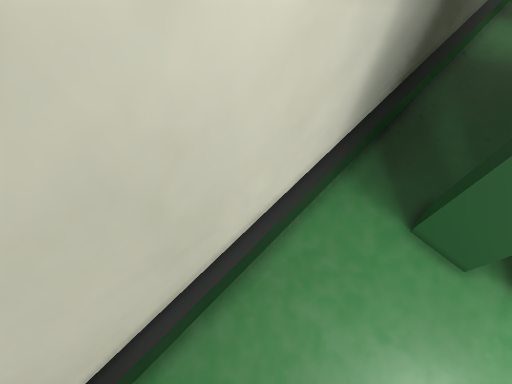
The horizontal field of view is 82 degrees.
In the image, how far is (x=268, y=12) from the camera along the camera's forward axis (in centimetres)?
26.6

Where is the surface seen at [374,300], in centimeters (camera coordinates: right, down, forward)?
(29.2, 26.7, 72.6)

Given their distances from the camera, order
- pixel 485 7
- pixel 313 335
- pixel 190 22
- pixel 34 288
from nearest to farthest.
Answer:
1. pixel 190 22
2. pixel 34 288
3. pixel 313 335
4. pixel 485 7

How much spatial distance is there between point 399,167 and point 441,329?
1.488ft

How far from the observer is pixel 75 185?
230 mm

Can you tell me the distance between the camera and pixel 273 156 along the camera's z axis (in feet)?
1.662

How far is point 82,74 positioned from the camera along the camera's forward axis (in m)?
0.179

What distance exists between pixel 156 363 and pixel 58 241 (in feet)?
1.734

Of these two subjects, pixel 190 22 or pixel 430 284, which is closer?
pixel 190 22

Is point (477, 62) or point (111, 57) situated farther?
point (477, 62)

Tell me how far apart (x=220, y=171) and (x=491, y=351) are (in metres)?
0.762

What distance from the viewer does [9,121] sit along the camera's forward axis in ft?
0.545

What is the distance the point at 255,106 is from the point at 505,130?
1.050 metres

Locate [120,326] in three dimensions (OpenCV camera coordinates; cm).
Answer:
(-22.3, 22.2, 48.6)

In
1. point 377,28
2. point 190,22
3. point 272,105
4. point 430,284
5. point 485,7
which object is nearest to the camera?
point 190,22

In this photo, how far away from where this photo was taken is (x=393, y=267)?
30.13 inches

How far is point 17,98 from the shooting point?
0.530ft

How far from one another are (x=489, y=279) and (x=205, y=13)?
0.904 metres

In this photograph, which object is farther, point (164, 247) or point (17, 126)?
point (164, 247)

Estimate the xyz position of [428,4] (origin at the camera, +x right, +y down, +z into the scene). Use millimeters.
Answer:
(354, -385, 606)

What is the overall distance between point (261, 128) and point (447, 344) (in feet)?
2.229

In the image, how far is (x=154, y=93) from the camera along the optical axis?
9.03 inches

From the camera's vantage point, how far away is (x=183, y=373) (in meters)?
0.649
